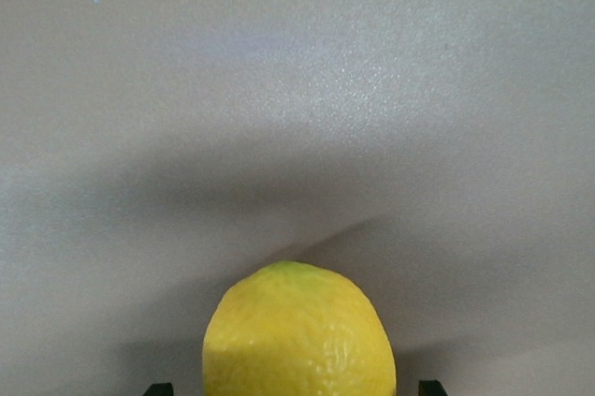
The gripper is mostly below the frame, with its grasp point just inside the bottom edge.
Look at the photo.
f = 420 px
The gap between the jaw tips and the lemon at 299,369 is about 0.04 meters.
